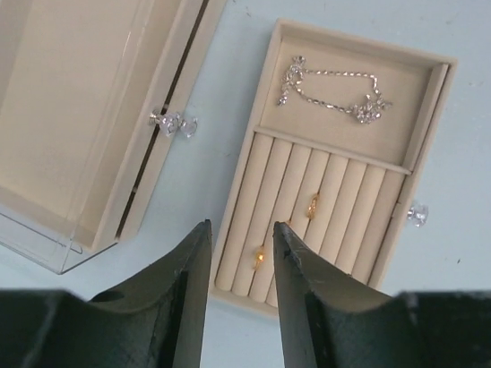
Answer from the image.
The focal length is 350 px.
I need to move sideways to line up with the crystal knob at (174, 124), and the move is 1.9 inches to the left.
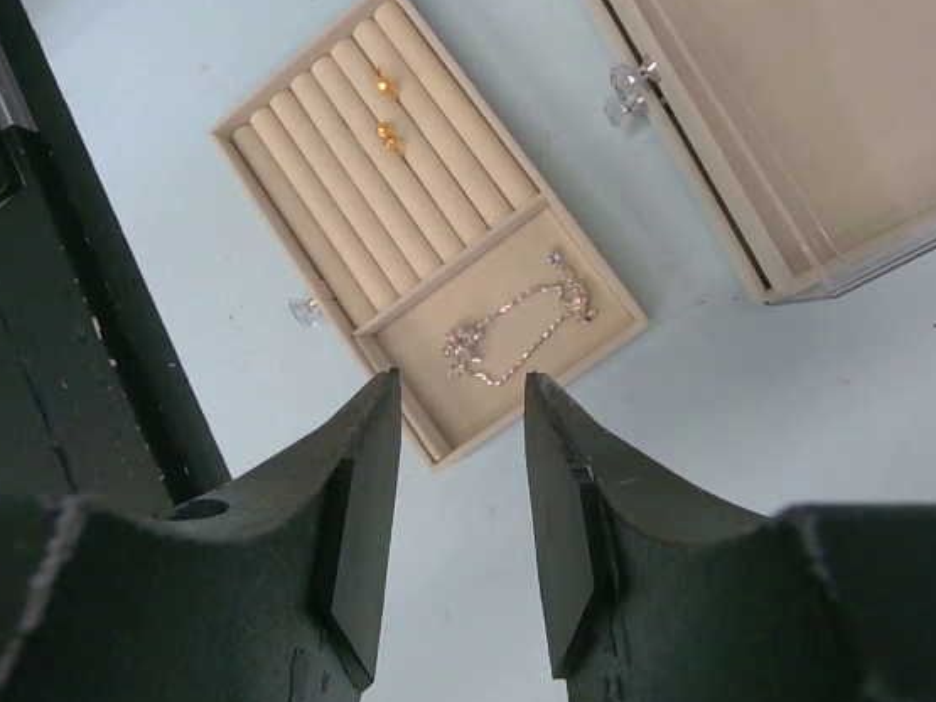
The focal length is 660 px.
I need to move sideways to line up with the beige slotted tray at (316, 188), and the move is 3.2 inches to the left.
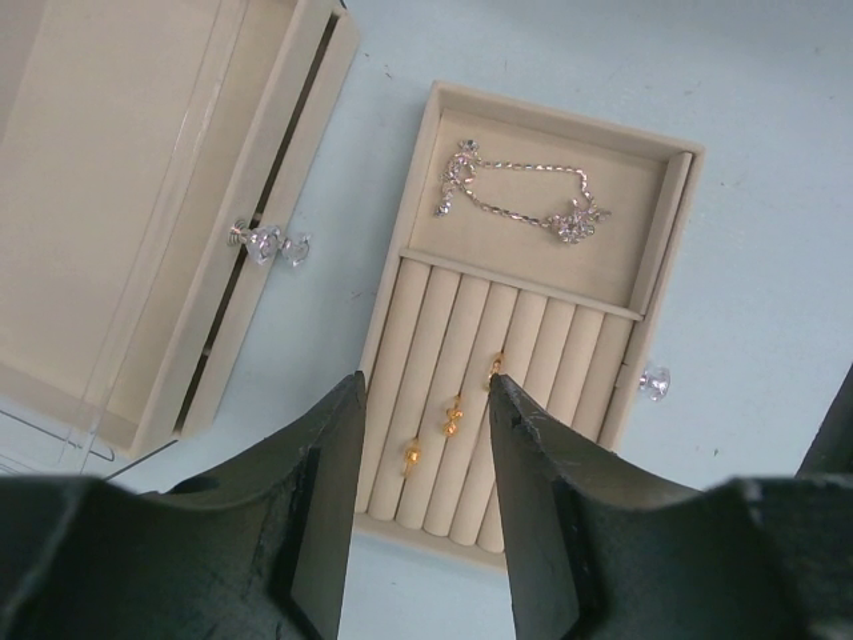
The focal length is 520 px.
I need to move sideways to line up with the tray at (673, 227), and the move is 4.7 inches to the right.
